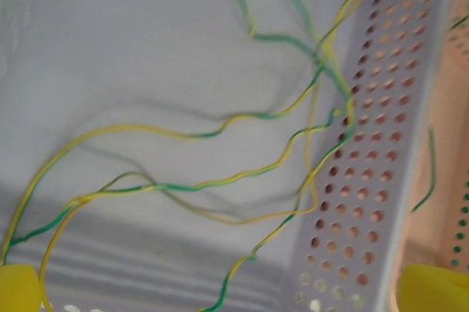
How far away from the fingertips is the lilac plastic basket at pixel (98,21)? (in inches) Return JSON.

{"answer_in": 7.2}

